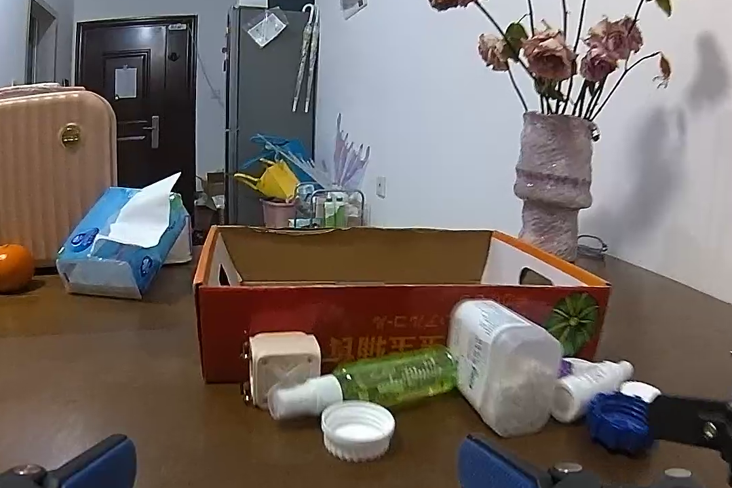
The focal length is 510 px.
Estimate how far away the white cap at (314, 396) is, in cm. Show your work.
Real size ≈ 4.4 cm
Edges: (268, 406), (341, 391)
Apparent size = √((341 − 268)² + (406 − 391)²) = 75 px
Distance from the camera = focal length × real size / apparent size = 510 × 4.4 / 75 = 29.9 cm
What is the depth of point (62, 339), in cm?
41.1
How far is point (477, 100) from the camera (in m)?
1.309
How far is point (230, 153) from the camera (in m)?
3.085
